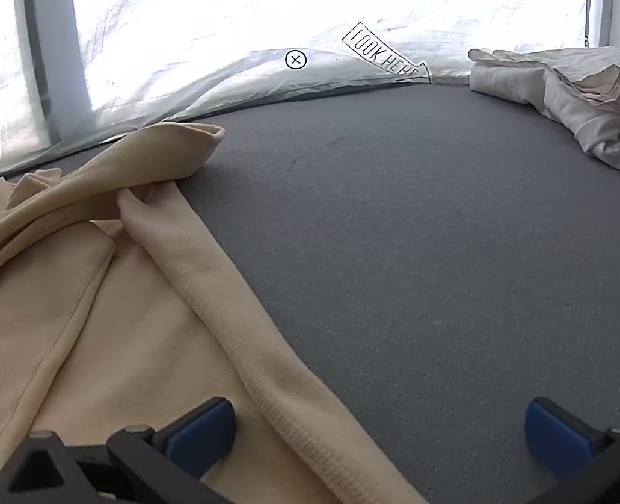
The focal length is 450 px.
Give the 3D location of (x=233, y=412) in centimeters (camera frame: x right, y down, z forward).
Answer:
(-2.6, 5.2, 13.9)

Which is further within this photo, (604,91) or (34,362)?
(604,91)

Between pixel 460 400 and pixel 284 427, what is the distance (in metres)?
0.066

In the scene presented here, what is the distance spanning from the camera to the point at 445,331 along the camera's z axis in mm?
181

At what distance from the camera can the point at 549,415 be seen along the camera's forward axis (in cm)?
10.0

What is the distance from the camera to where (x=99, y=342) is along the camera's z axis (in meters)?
0.191

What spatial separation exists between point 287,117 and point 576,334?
15.56 inches

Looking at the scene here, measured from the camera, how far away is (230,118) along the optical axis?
51.3cm

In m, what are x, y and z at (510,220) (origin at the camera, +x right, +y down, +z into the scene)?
(0.121, -0.021, 0.254)

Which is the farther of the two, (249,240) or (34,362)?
(249,240)

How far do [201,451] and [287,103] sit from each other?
1.632 feet

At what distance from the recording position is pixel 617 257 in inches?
8.29

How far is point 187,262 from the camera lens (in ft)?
0.728

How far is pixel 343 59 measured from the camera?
57.6 centimetres

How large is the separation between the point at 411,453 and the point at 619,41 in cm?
78.6

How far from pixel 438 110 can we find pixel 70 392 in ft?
1.460

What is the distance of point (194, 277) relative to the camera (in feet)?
0.693

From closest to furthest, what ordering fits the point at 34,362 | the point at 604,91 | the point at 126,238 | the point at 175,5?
1. the point at 34,362
2. the point at 126,238
3. the point at 604,91
4. the point at 175,5

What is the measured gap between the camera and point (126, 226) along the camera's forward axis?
254 millimetres

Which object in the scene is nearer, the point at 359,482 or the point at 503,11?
the point at 359,482

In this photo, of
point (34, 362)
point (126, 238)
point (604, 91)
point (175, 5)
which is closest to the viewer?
point (34, 362)

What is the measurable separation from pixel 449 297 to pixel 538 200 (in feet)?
0.426

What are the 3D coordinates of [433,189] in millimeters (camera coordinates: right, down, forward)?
(84, -43, 298)
